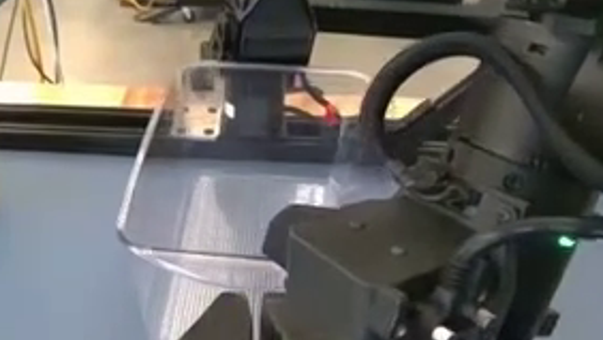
Looking at this photo, what's the depth of pixel (103, 281)? Use cm. Roughly is fine. Answer: 48 centimetres
Please report the distance between the lens and pixel (418, 266). Use cm. Roughly is fine. Answer: 24 centimetres
Distance, pixel (599, 261) to pixel (86, 69)? Use cm. Roughly is fine. Answer: 273 centimetres
From where this photo was taken, how far away is pixel (86, 69)? Use cm. Roughly is fine. Answer: 298 centimetres
farther from camera: pixel (433, 330) than pixel (407, 204)? Answer: no
How far back from the lens is pixel (599, 261)? Use cm. Roughly is fine. Answer: 57 centimetres
Say the depth of pixel (349, 18). Use cm. Roughly is fine. Answer: 100 centimetres
How far off is pixel (407, 204) from pixel (103, 281)? Use cm. Roughly is fine. Answer: 28 centimetres
